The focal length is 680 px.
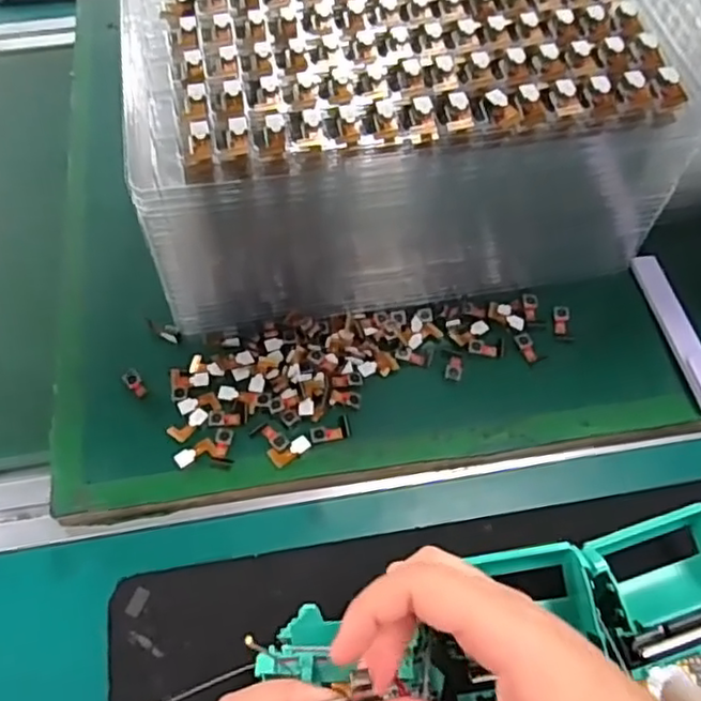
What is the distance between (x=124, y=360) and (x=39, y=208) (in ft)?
0.897

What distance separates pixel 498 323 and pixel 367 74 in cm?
16.7

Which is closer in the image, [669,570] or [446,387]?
[669,570]

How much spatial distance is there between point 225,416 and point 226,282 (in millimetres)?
83

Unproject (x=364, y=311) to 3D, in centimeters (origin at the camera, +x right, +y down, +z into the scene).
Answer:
(0.8, -2.4, 42.0)

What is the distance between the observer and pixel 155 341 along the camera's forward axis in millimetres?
409

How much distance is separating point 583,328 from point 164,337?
258 millimetres

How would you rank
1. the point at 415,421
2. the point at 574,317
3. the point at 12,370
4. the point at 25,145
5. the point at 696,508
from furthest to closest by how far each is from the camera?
the point at 25,145 → the point at 12,370 → the point at 574,317 → the point at 415,421 → the point at 696,508

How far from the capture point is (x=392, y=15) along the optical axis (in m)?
0.368

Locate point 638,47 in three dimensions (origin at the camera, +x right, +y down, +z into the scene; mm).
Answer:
(148, -156, 361)

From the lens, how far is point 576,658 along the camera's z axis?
0.729 feet

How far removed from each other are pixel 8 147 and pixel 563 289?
1.626 feet

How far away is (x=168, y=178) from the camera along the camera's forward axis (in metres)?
0.322

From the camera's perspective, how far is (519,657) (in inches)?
8.63

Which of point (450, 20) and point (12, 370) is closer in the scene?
point (450, 20)

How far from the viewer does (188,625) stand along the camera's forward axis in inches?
13.46

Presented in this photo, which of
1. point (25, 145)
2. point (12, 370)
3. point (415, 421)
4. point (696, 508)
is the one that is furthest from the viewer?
point (25, 145)

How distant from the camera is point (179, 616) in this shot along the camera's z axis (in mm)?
342

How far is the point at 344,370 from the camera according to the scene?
0.401 metres

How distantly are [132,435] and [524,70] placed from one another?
28.4 centimetres

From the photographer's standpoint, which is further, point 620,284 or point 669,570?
point 620,284

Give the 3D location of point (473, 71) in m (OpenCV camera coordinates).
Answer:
(0.061, -0.140, 0.347)

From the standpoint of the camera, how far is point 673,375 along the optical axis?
41.2 centimetres
